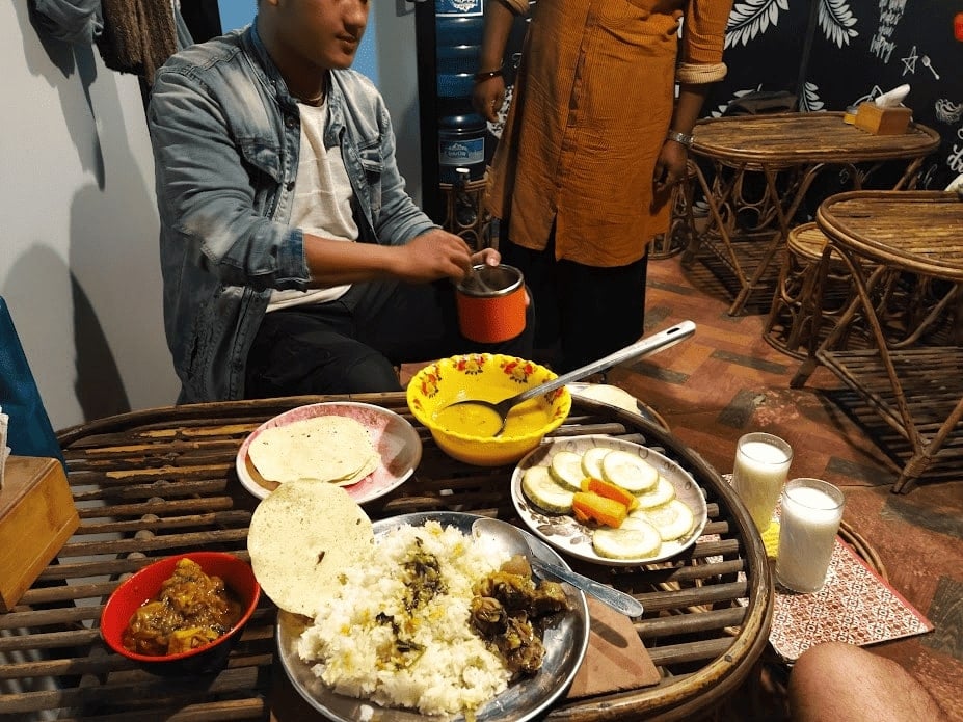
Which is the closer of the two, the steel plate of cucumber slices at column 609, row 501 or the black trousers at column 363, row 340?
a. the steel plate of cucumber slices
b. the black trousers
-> a
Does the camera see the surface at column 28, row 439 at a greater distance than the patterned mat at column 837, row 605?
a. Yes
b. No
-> b
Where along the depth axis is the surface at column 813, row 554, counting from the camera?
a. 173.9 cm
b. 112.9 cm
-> b
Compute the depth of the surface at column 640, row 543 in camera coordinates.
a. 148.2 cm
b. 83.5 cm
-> b
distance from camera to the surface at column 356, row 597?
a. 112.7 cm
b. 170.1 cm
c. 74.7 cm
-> c
